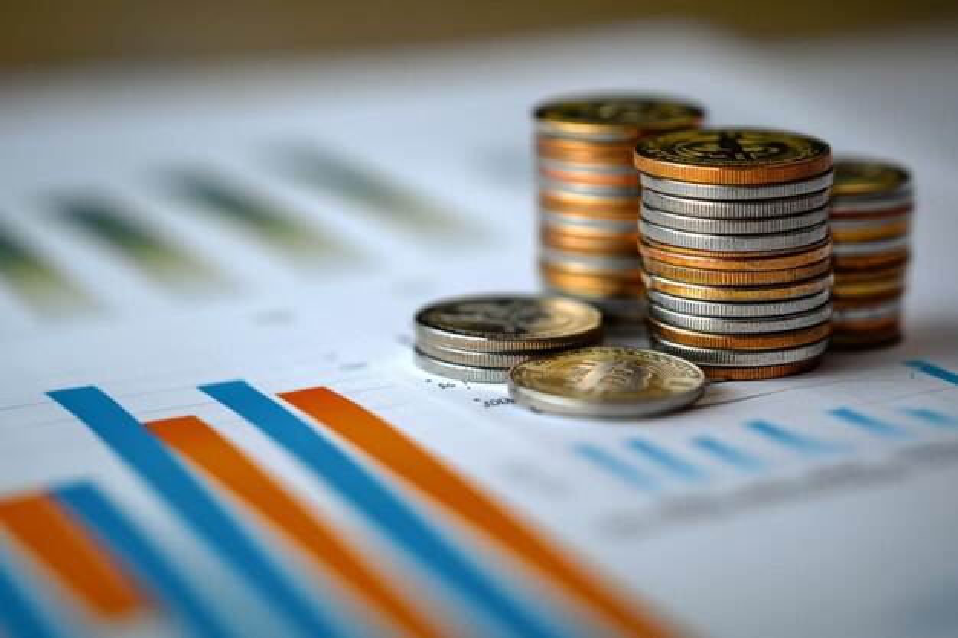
Operator: Can you estimate how wide the pile of coins at column 736, row 250 actually is?
A. 24 millimeters
B. 11 millimeters
Robot: A. 24 millimeters
Operator: Give the true size of the single coin lying flat along its longest axis.
A. 54 millimeters
B. 24 millimeters
Robot: B. 24 millimeters
Operator: In the real world, how long is the gold coin at column 736, row 291?
A. 23 millimeters
B. 38 millimeters
Robot: A. 23 millimeters
Operator: Whats the length of the silver coin at column 736, row 188
Answer in mm.
Robot: 23 millimeters
Operator: Calculate the distance from the single coin lying flat at column 606, row 383 to the pile of coins at column 736, row 250.
A. 46 millimeters
B. 24 millimeters
Robot: B. 24 millimeters
Operator: What is the depth value of the pile of coins at column 736, row 250?
A. 270 millimeters
B. 28 millimeters
C. 60 millimeters
D. 127 millimeters
Robot: A. 270 millimeters
